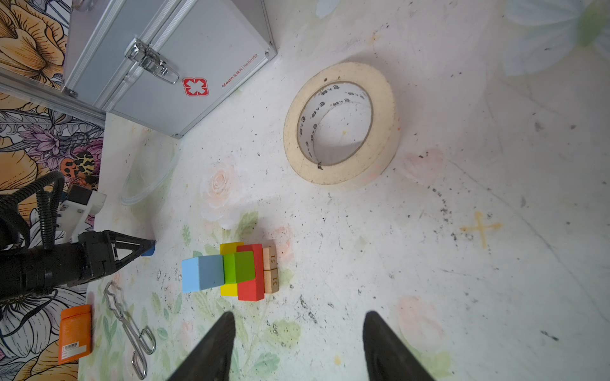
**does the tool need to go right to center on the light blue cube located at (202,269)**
No.

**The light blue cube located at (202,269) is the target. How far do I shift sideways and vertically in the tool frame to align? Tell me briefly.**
Go 9.3 centimetres to the left and 6.1 centimetres down.

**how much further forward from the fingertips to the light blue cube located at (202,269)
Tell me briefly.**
The light blue cube located at (202,269) is 9.8 centimetres ahead.

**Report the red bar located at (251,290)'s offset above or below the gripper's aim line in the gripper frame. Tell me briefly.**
Move the gripper 10.8 centimetres down.

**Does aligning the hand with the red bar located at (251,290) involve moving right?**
No.

